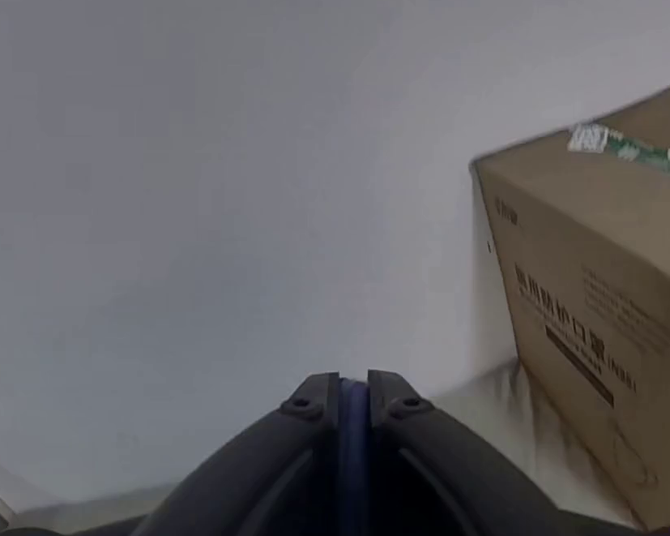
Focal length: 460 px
I'd like the distance from the camera to the point at (64, 36). Roughly is fine. Tell me briefly. Roughly 64cm from the viewpoint.
Of the point at (18, 506) and the point at (262, 40), is the latter farther from the camera? Answer yes or no. no
Hey, which is nearer the camera, the point at (620, 347) or the point at (569, 495)? Tell me briefly. Pretty sure it's the point at (620, 347).
Camera distance of the point at (437, 17)? Roughly is fine. Tell me briefly. 71cm, roughly.
How far does the point at (138, 478) lie from the point of view of this shot? Roughly is fine. Tell me briefly. About 105cm from the camera.
how far away is the point at (262, 40) from the point at (437, 17)
Roughly is fine. Tell me briefly. roughly 31cm
